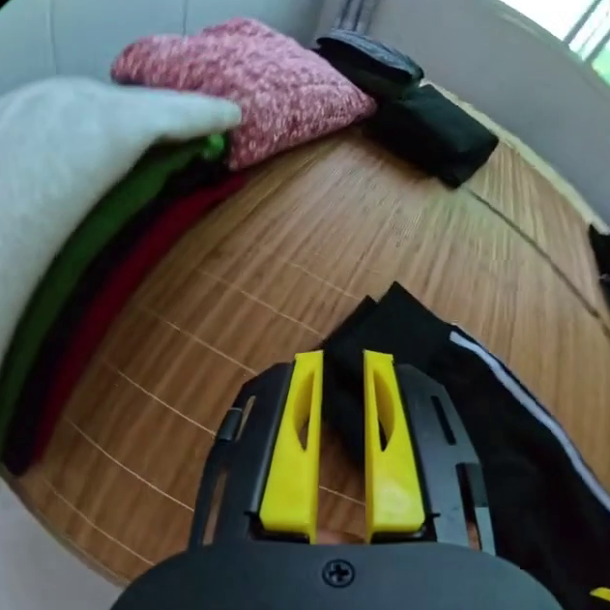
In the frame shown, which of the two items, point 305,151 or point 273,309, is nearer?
point 273,309

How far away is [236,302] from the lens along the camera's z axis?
0.323 metres

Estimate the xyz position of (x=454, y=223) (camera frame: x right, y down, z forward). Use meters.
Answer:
(0.280, -0.168, 0.472)

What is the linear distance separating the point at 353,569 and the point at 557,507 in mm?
434

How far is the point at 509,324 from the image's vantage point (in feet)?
1.273

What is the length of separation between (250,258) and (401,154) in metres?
0.441

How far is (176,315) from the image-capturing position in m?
0.306

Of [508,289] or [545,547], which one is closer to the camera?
[545,547]

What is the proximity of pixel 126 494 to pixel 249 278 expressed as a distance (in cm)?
28.3

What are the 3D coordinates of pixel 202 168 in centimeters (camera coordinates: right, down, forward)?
(-12.3, -16.6, 30.3)

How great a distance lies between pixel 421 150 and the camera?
1.705ft

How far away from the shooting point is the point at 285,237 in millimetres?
382

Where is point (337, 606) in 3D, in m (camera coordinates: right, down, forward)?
(0.004, 0.054, 0.029)

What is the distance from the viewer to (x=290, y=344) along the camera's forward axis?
0.307 meters

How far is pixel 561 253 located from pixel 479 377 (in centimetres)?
61.1

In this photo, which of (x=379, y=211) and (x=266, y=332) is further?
(x=379, y=211)

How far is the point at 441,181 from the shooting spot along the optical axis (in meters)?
0.534

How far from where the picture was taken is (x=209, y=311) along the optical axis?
0.313 m

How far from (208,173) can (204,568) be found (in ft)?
1.240

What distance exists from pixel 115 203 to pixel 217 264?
0.160 meters

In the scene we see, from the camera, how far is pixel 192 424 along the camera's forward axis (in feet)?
0.816
